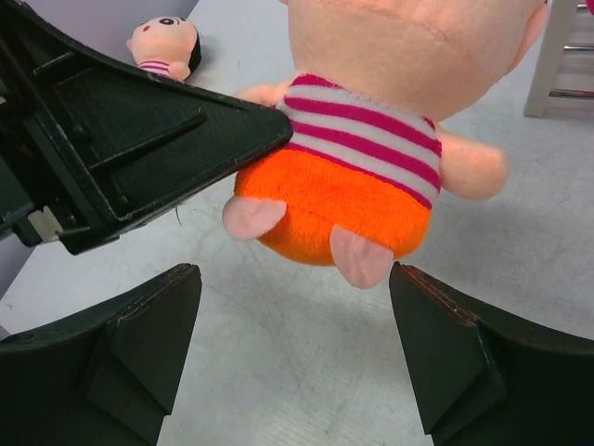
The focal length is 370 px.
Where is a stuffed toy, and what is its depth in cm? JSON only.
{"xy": [343, 199], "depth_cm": 14.1}
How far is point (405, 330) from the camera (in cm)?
13.2
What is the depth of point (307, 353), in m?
0.350
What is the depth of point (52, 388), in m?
0.063
